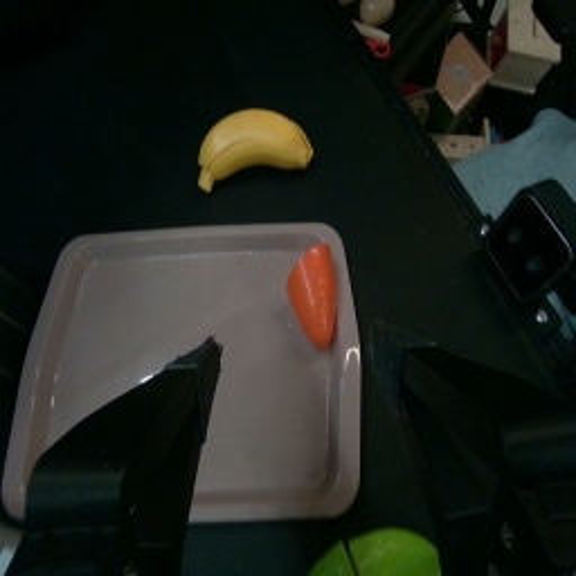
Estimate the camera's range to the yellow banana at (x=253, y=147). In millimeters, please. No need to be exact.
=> Roughly 295 millimeters.
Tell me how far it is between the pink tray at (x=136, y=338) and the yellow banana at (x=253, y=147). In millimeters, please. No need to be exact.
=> Straight line: 147 millimeters.
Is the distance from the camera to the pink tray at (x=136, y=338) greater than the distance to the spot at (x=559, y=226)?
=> yes
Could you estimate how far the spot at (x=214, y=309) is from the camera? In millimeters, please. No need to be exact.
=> It's roughly 266 millimeters from the lens.
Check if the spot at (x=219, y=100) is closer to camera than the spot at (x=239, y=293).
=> no
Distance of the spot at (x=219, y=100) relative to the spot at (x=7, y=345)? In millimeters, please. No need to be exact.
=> Just about 236 millimeters.
